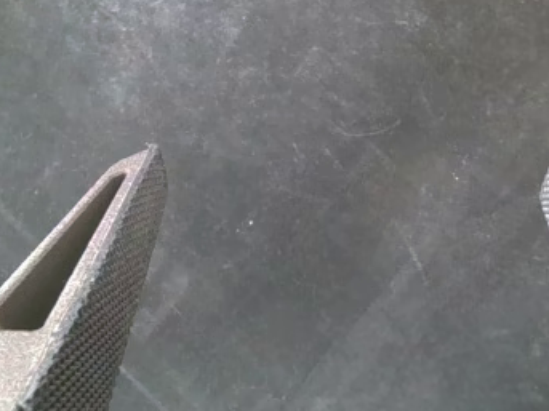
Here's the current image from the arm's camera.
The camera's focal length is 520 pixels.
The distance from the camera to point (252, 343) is 0.277 m.
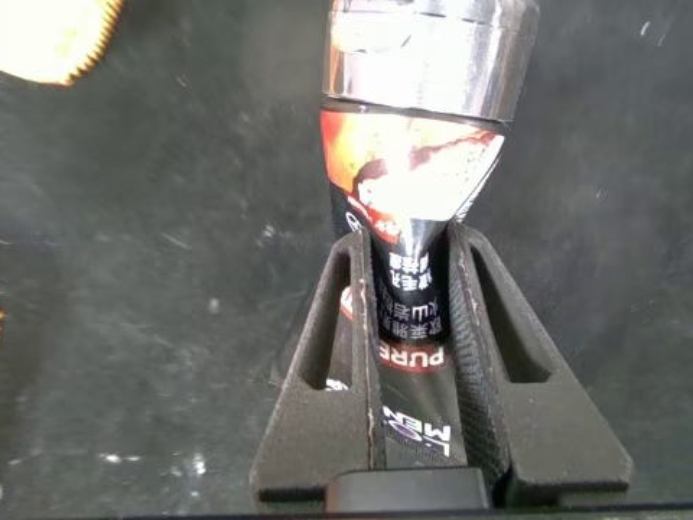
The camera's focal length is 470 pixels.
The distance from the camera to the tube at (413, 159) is 0.094 m.
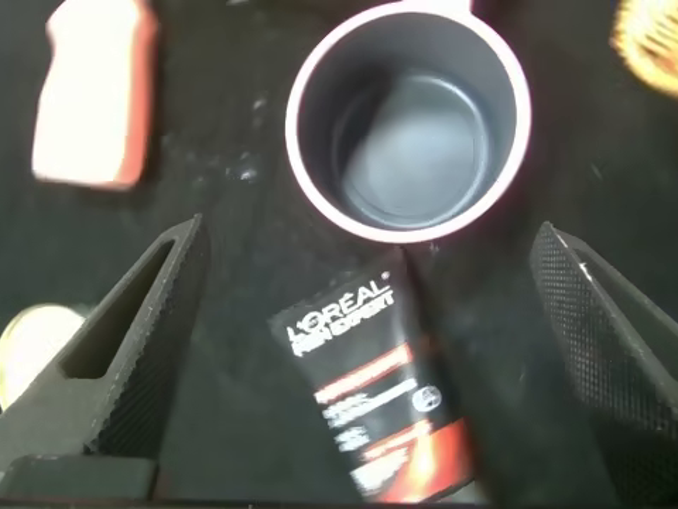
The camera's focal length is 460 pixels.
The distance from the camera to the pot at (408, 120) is 0.220 m.
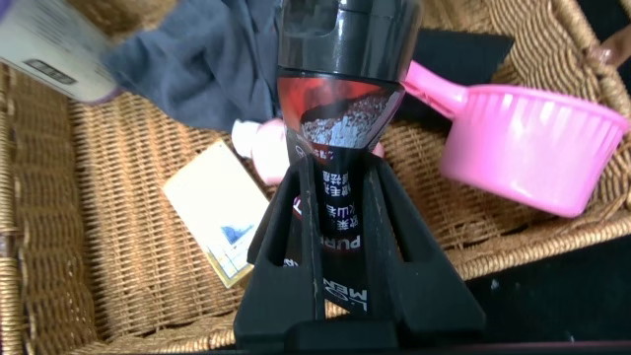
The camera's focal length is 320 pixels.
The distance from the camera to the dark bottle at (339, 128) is 0.096 m.
